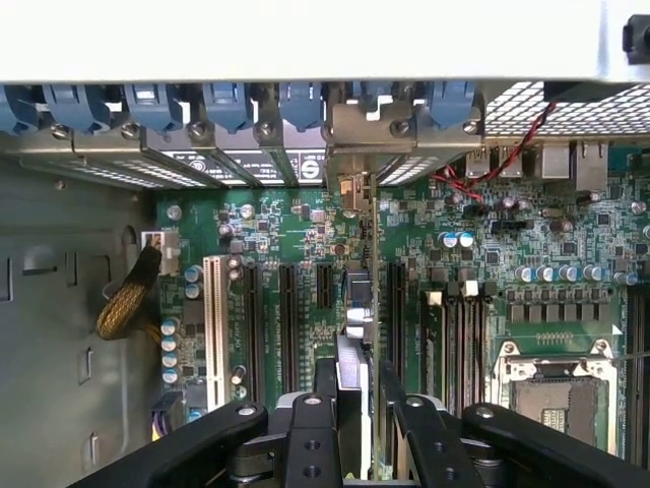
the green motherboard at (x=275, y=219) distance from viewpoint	9 inches
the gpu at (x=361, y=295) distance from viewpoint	6 inches
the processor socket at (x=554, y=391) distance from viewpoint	9 inches
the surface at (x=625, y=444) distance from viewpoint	9 inches
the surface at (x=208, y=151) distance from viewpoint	5 inches
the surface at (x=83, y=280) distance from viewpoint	7 inches
